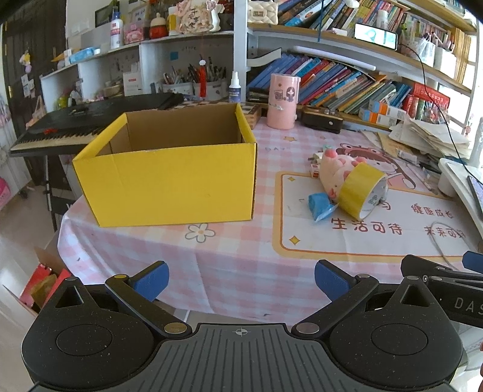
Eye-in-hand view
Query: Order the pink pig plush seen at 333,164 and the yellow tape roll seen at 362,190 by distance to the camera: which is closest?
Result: yellow tape roll
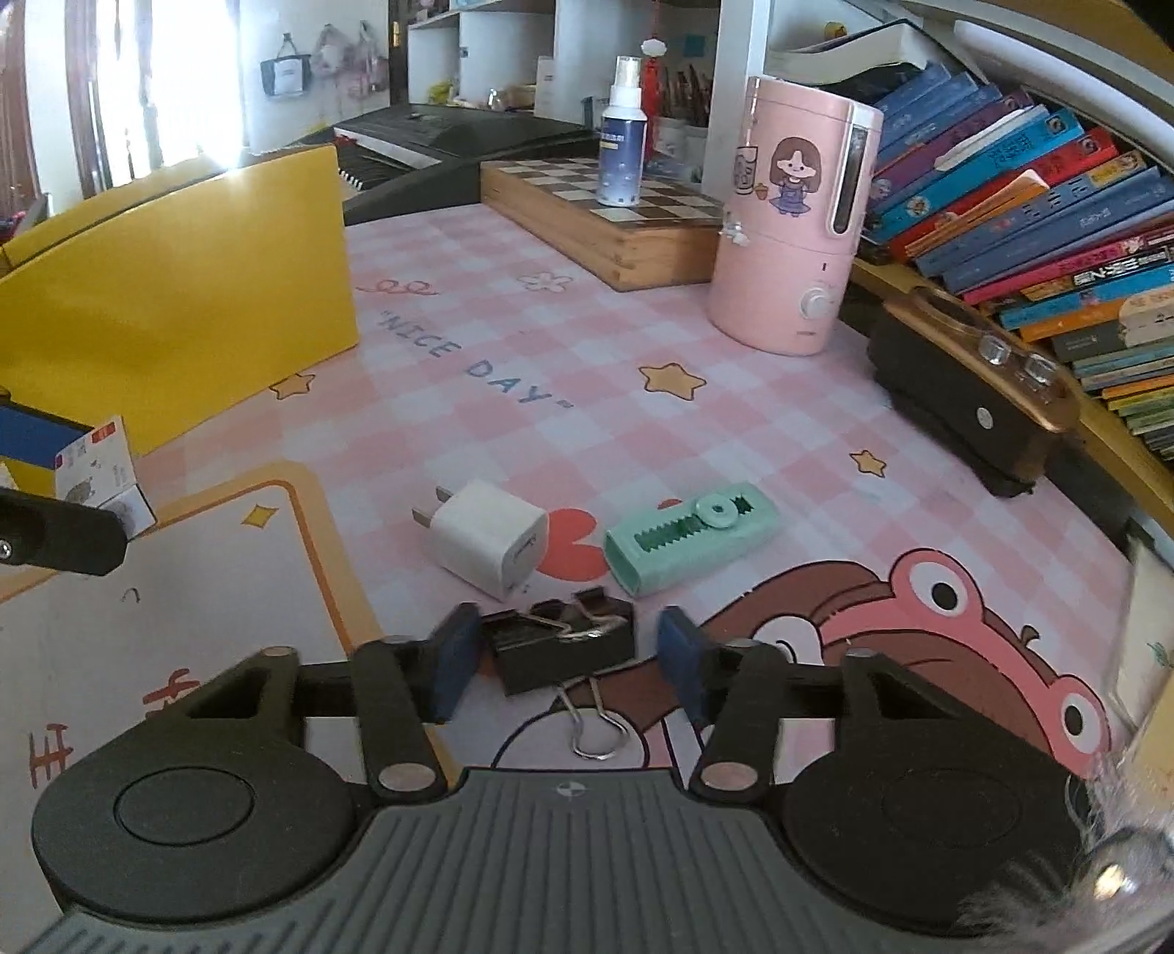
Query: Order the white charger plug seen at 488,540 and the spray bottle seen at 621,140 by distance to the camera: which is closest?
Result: white charger plug
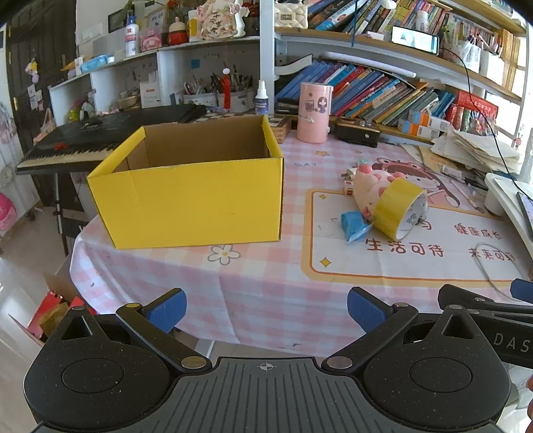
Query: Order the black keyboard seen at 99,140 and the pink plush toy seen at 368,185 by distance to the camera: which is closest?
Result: pink plush toy
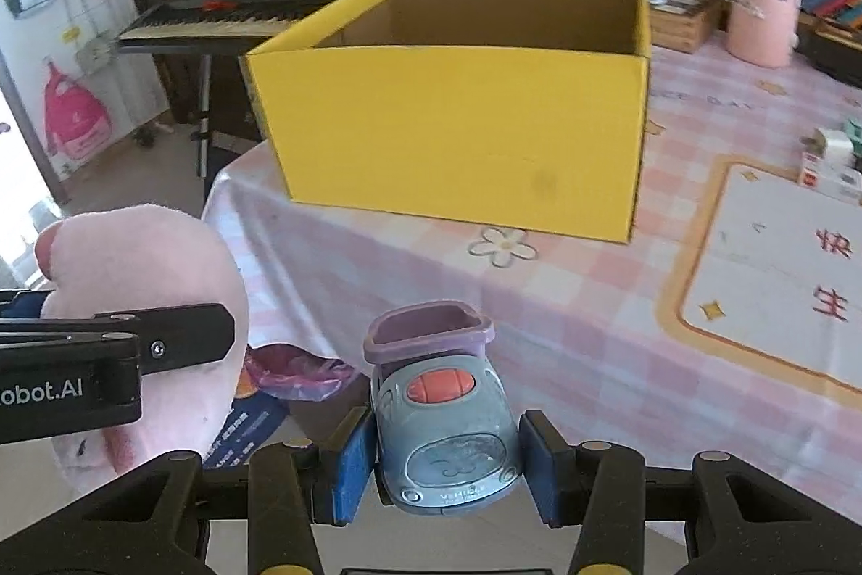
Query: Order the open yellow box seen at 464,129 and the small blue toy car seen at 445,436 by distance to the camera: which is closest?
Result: small blue toy car
